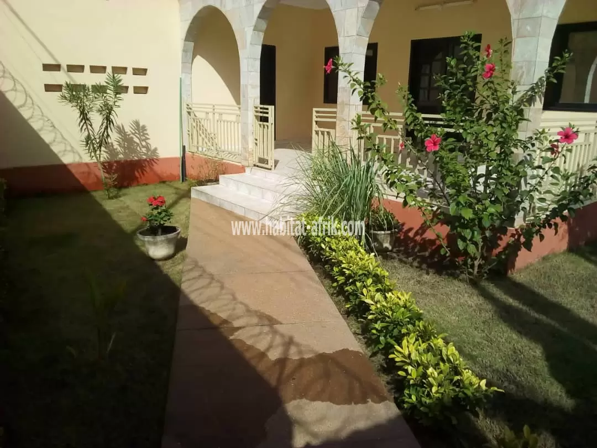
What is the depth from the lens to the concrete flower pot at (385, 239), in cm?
503.1
